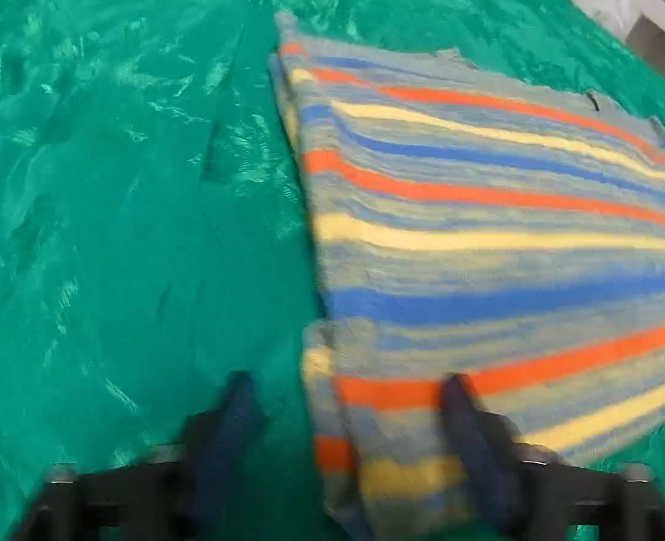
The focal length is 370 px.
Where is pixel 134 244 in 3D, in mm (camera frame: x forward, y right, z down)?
(125, -74, -10)

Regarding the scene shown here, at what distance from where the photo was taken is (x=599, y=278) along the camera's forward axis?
0.493ft

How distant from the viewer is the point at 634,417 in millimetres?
118

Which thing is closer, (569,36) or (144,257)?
(144,257)

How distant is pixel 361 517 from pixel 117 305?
0.103 m

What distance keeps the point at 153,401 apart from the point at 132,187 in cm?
8.8

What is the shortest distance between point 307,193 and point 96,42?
0.733 ft

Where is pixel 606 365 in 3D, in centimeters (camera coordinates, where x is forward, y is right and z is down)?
(12.9, 12.1, 4.1)

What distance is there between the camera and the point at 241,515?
0.088 m

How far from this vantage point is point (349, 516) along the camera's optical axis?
0.296 feet

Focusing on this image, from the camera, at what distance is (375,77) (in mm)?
198

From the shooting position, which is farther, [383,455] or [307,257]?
[307,257]

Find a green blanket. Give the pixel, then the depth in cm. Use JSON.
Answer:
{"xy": [67, 222], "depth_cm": 12.5}

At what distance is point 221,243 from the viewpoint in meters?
0.131

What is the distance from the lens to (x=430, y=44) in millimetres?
248

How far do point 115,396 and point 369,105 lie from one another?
172 mm

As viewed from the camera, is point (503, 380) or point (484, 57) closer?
point (503, 380)

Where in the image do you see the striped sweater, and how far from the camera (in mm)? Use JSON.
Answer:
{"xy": [503, 222], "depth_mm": 155}

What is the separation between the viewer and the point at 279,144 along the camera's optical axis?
6.32 inches
